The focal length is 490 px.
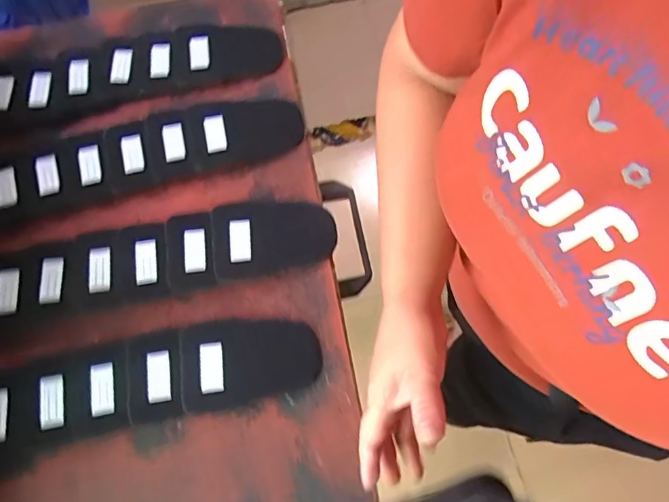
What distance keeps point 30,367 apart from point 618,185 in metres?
0.53

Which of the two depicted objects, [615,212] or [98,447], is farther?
[98,447]

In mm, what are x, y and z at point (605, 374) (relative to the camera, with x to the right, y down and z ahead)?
(146, 66, 263)

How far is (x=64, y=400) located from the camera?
0.47m

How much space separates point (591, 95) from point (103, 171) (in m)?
0.50

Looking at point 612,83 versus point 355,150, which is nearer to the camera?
point 612,83

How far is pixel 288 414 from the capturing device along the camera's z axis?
470 millimetres

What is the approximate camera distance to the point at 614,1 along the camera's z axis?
0.21 metres

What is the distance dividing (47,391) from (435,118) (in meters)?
0.44

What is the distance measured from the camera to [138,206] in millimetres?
540

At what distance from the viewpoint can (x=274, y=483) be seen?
454 mm

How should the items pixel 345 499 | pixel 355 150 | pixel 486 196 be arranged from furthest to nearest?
pixel 355 150, pixel 345 499, pixel 486 196

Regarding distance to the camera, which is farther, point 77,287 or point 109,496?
point 77,287

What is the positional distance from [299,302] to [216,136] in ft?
0.72

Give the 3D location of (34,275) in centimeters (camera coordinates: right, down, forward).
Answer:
(-31.5, 2.5, 51.4)

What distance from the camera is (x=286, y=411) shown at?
1.543 ft

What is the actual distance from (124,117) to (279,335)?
0.33 metres

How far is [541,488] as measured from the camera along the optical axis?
1066 millimetres

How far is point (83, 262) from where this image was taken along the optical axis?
51.7 cm

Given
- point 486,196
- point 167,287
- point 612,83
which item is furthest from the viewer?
point 167,287

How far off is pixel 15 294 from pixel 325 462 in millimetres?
359

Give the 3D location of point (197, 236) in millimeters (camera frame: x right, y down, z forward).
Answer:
(-145, -15, 517)

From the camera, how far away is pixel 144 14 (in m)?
0.62
